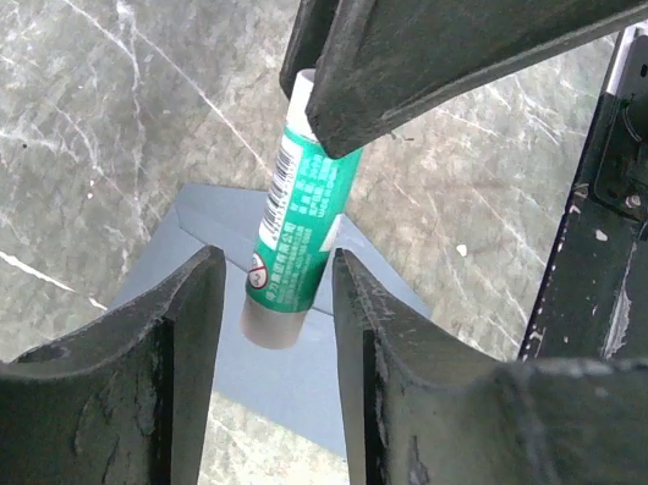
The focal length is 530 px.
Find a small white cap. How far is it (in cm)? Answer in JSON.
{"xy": [269, 326], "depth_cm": 13.6}
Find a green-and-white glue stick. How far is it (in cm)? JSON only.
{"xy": [313, 178], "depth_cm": 11.6}
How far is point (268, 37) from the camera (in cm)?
48.5
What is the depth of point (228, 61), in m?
0.471
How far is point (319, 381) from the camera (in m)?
0.393
